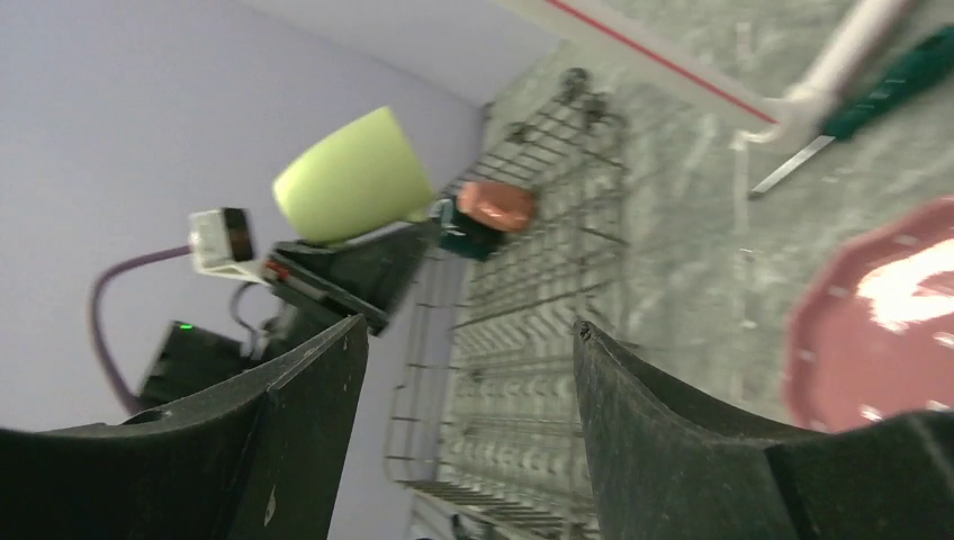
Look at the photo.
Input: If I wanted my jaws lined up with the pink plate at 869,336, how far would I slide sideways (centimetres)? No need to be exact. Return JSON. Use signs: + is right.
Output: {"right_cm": 23}
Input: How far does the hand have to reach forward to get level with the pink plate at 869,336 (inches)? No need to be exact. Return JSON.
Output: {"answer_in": 3}
